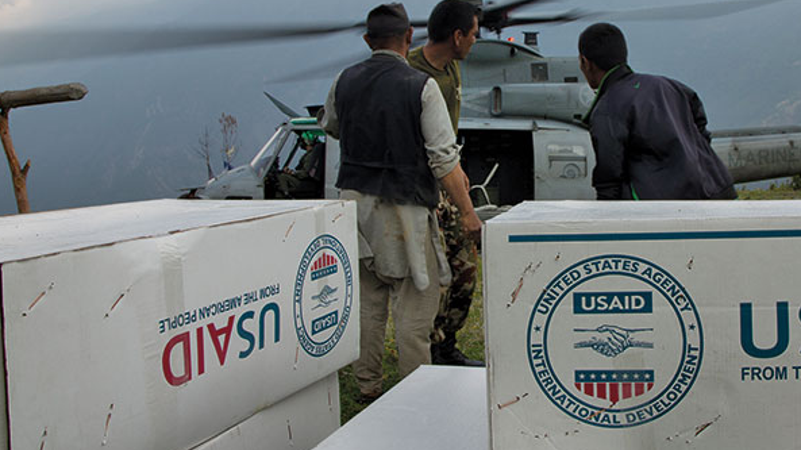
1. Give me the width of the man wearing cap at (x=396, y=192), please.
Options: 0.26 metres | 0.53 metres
0.53 metres
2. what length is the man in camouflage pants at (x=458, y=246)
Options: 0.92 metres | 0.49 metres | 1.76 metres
1.76 metres
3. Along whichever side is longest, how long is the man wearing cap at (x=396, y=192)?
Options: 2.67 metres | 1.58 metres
1.58 metres
